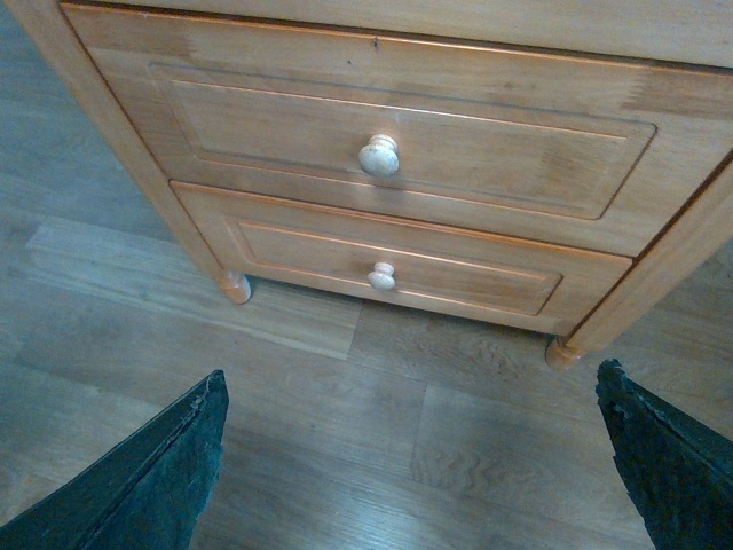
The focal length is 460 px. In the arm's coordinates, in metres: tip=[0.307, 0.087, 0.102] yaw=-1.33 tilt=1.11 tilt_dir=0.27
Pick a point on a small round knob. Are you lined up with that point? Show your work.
Small round knob: pixel (378, 155)
Spot straight below the gripper: (398, 539)
Gap right in the image ~ -0.008 m
Gap up in the image ~ 0.178 m
Image right, in the arm's axes = (cos(yaw), sin(yaw)) = (cos(-1.33), sin(-1.33)) = (0.238, -0.971)
Image up, in the arm's axes = (-sin(yaw), cos(yaw)) = (0.971, 0.238)
Move = gap right * image right + gap up * image up = -0.008 * (0.238, -0.971) + 0.178 * (0.971, 0.238) = (0.171, 0.050) m
Goal = tip + move = (0.307, 0.087) + (0.171, 0.050) = (0.478, 0.137) m
Distance to move = sqrt(0.171**2 + 0.050**2) = 0.178 m
Lined up (within 0.02 m)? 0.178 >= 0.02, so no
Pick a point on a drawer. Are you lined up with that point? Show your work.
Drawer: pixel (456, 272)
Spot straight below the gripper: (398, 539)
Gap right in the image ~ 0.055 m
Gap up in the image ~ 0.190 m
Image right, in the arm's axes = (cos(yaw), sin(yaw)) = (cos(-1.33), sin(-1.33)) = (0.238, -0.971)
Image up, in the arm's axes = (-sin(yaw), cos(yaw)) = (0.971, 0.238)
Move = gap right * image right + gap up * image up = 0.055 * (0.238, -0.971) + 0.190 * (0.971, 0.238) = (0.198, -0.008) m
Goal = tip + move = (0.307, 0.087) + (0.198, -0.008) = (0.505, 0.079) m
Distance to move = sqrt(0.198**2 + (-0.008)**2) = 0.198 m
Lined up (within 0.02 m)? 0.198 >= 0.02, so no
